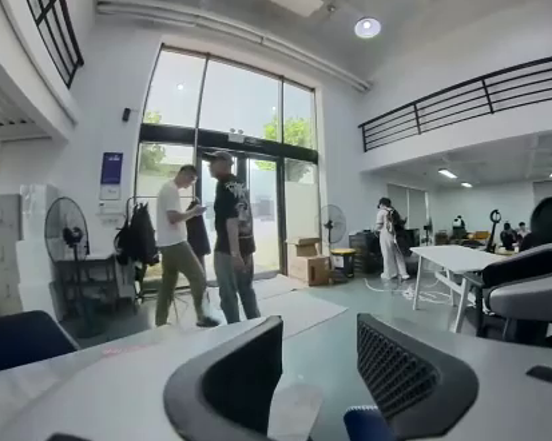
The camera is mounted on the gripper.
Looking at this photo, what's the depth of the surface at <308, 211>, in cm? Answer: 462.2 centimeters.
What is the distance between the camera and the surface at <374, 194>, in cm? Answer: 526.5 centimeters.
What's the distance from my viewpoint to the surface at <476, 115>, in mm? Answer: 2413 millimeters.
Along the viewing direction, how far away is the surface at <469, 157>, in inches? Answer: 123.8 inches.
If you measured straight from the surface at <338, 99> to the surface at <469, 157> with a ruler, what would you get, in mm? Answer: 3694 millimeters.
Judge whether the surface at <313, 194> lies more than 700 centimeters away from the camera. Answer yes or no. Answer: No.
